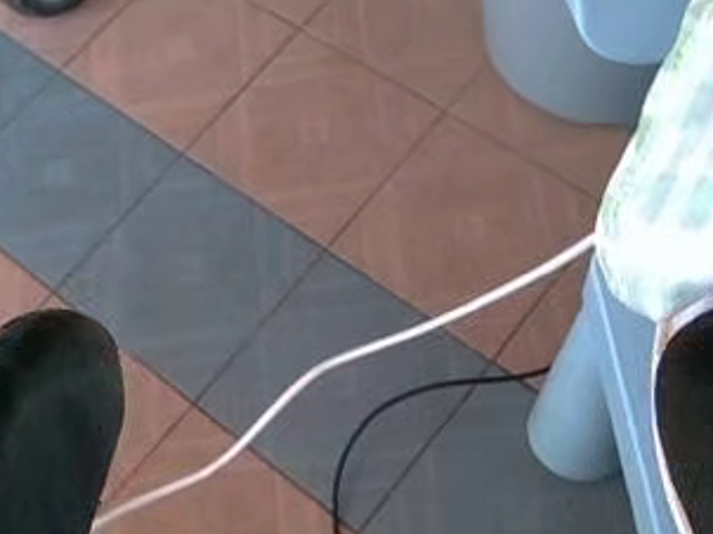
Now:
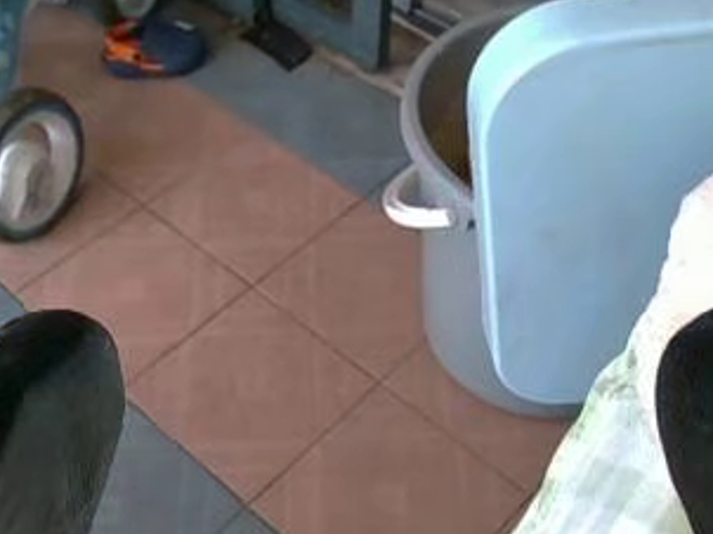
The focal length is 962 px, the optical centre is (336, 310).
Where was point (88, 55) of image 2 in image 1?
out of view
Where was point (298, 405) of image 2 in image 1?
[364, 144]
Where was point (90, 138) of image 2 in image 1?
out of view
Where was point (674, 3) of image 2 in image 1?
out of view
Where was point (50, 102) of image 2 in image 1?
out of view
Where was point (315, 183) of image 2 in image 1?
out of view
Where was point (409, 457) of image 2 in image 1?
[483, 182]
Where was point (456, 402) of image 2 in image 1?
[527, 121]
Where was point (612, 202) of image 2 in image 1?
out of view
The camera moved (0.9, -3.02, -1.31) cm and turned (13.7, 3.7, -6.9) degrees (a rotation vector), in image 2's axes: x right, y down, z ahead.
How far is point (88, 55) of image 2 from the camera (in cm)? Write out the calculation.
Same point in image 1: out of view, so can't triangulate
Depth ≈ 125.8 cm
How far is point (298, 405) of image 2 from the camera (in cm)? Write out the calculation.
Same point in image 1: (364, 144)
Lens distortion: small
Corrected for the turn = (364, 144) rotated by (-13.7, -3.7, 6.9) degrees = (307, 376)
Shift in y = 376 - 405 = -29 px
Pixels from centre = 376 - 310 = 66 px
Depth = (focal length * move down - pixels from centre * move ahead) / shift = (962 * (-3.02) - 66 * (-1.31)) / (-29) = (-2905.24 - (-86.46)) / (-29) = -2818.78 / (-29) = 97.2 cm
